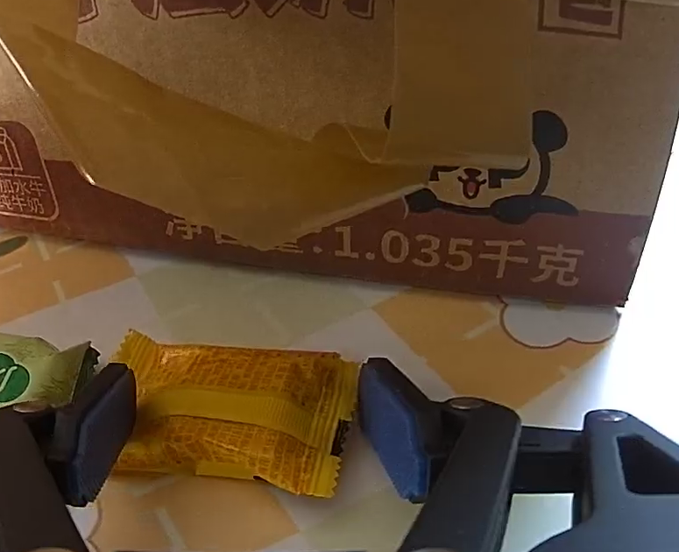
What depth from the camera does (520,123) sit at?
0.124 meters

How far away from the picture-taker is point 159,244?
21.3cm

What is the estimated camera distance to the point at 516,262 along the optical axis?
18.2 centimetres

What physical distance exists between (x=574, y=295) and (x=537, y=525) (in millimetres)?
74

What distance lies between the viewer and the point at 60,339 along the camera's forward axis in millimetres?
191

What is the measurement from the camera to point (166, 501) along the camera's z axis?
0.479 ft

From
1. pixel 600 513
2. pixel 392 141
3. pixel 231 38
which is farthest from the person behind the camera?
pixel 231 38

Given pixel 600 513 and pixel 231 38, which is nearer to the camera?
pixel 600 513

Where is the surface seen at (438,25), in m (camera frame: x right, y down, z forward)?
(0.020, -0.048, 0.121)

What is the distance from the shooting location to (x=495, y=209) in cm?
17.2

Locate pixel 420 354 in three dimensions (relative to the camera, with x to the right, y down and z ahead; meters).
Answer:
(0.023, 0.022, 0.183)

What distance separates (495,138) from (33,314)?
15.6cm

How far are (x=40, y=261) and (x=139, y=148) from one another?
123 millimetres

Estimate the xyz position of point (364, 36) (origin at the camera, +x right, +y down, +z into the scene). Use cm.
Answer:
(0.7, -5.6, 14.8)

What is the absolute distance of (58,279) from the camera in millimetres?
212

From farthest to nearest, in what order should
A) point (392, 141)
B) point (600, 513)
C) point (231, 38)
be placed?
point (231, 38) > point (392, 141) > point (600, 513)

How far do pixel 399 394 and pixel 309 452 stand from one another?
38 mm

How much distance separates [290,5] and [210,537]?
0.127 m

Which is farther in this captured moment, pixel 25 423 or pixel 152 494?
pixel 152 494

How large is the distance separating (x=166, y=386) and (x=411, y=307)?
83mm

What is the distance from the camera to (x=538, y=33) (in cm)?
13.7

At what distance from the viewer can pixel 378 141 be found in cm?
13.3

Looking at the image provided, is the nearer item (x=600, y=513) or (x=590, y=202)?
(x=600, y=513)
